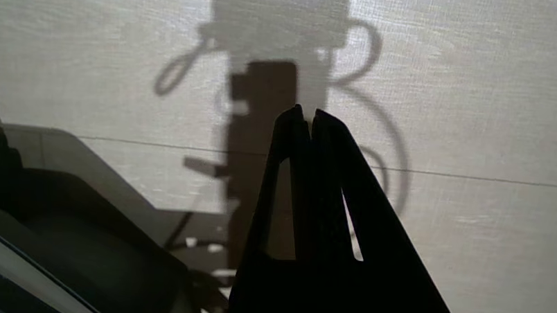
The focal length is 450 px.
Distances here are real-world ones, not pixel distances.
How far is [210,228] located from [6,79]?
0.877 ft

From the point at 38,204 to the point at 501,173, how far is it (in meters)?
0.49

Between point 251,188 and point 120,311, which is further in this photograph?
point 251,188

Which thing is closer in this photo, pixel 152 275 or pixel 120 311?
pixel 120 311

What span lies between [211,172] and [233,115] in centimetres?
7.1

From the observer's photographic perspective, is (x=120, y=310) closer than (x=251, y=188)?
Yes

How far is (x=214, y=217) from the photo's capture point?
0.52 metres

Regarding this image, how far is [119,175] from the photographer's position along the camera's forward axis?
0.50m

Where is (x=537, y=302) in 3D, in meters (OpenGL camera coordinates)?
(0.308, -0.174, -0.545)

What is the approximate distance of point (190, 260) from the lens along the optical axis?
0.54 m

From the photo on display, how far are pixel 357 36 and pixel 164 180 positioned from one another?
255 millimetres

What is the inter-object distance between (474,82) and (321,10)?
16.7 centimetres

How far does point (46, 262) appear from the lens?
1.070 feet

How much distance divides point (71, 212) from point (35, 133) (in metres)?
0.09

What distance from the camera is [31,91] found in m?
0.46

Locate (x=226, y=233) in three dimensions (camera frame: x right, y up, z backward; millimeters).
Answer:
(-62, -89, -525)

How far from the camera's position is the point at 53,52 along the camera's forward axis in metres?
0.44

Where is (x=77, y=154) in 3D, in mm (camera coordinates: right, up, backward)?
(-221, 2, -491)

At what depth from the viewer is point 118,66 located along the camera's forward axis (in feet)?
1.47

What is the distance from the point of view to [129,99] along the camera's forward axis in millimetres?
463

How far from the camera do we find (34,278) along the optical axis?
310 millimetres
